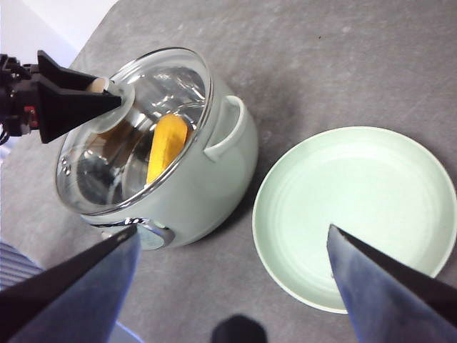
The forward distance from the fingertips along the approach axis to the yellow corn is 0.297 m.
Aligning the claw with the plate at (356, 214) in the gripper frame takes 0.130 m to the right and 0.095 m down.
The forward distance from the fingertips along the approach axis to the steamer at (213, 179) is 0.212 m.
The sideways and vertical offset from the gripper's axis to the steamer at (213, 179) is 0.022 m to the left and 0.066 m down.
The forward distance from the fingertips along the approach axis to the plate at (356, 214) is 0.187 m.
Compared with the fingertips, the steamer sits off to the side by 0.022 m to the left.
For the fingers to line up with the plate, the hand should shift 0.130 m to the right.
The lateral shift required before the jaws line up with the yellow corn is 0.089 m to the left.
